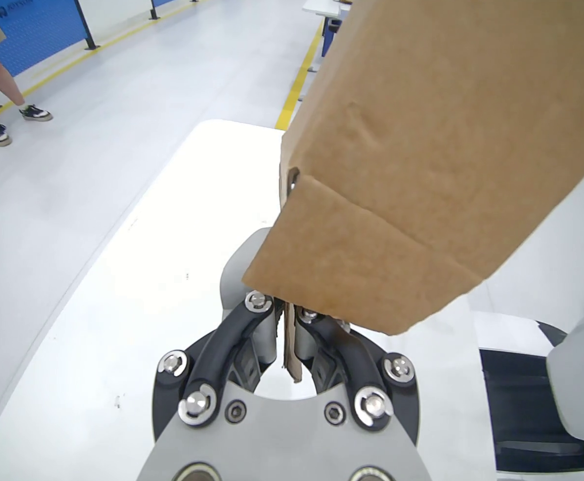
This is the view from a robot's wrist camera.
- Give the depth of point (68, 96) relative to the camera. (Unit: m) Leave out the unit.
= 1.838
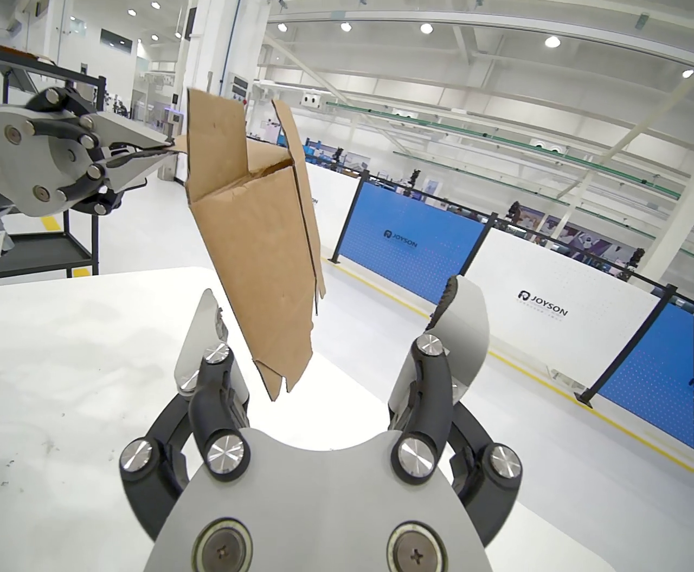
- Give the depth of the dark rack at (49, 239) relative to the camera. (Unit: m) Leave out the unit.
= 1.153
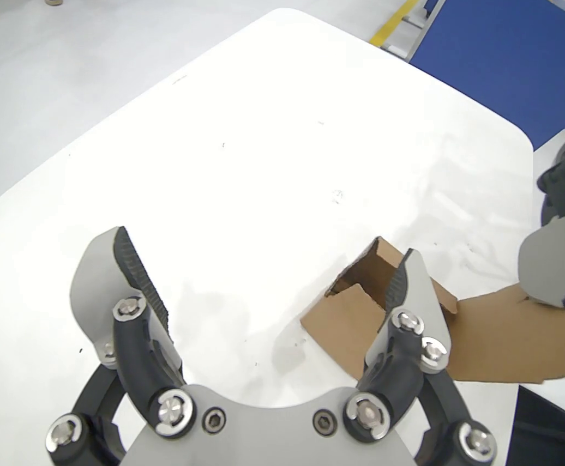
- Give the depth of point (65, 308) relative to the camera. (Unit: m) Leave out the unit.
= 0.220
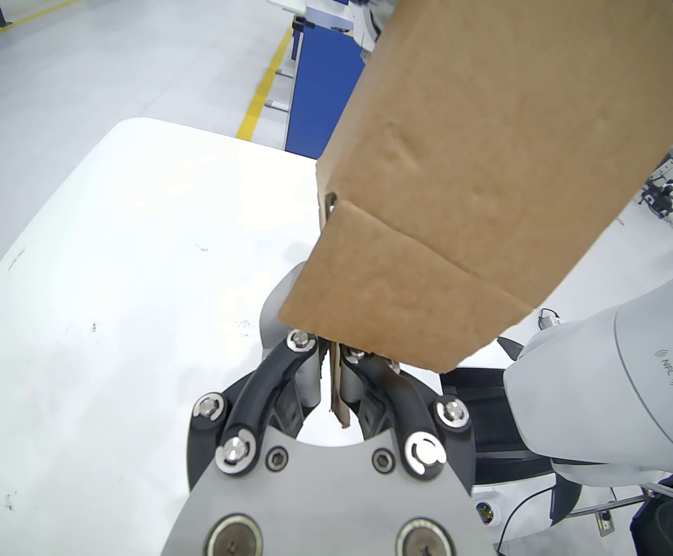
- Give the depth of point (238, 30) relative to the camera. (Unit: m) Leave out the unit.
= 2.757
